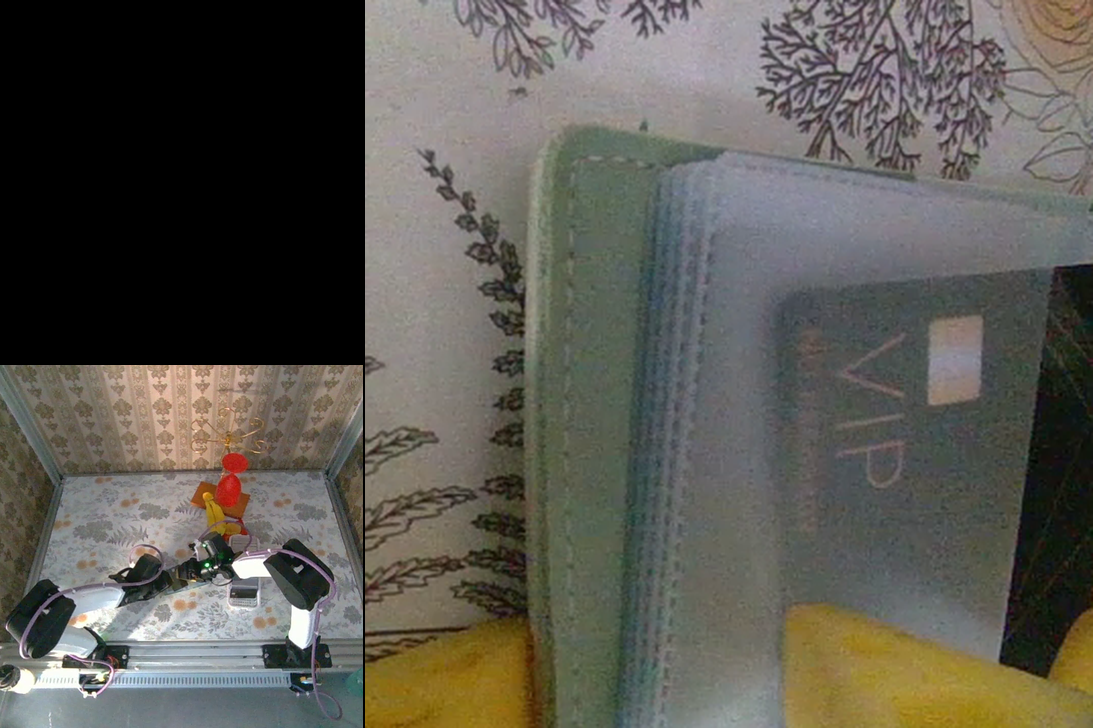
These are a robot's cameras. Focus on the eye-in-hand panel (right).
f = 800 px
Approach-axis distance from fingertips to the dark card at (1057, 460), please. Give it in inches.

1.1 in

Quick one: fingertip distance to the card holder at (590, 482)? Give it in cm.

2.3 cm

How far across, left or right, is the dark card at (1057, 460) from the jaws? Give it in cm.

5.8 cm to the right

